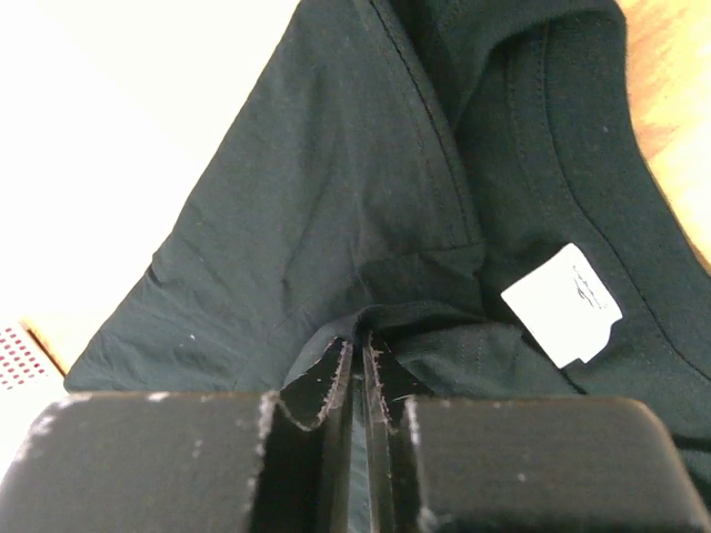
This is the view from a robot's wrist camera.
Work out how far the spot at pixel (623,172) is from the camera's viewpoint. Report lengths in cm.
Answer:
Approx. 12.4 cm
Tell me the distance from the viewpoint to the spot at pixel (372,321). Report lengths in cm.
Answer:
Approx. 15.3 cm
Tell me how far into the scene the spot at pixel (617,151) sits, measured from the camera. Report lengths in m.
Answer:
Approx. 0.124 m
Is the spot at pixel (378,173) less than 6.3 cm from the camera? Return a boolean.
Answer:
False
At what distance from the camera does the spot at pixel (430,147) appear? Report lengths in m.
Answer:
Approx. 0.143 m
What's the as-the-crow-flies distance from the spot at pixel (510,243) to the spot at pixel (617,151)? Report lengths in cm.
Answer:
Approx. 4.3 cm
